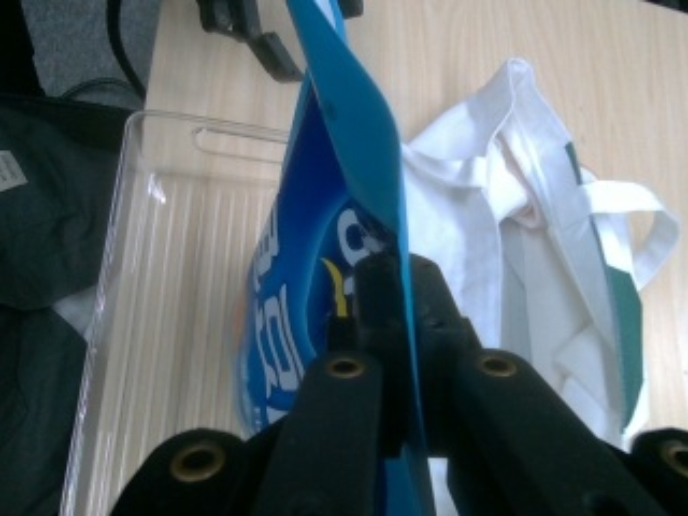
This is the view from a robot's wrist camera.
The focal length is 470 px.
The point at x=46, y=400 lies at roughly 350 mm from the camera.
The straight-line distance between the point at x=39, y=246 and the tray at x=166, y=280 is 134 mm.
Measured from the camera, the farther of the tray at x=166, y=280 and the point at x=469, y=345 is the tray at x=166, y=280.
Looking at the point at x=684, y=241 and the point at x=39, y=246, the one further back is the point at x=684, y=241.
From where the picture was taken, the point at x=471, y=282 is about 298 mm away.
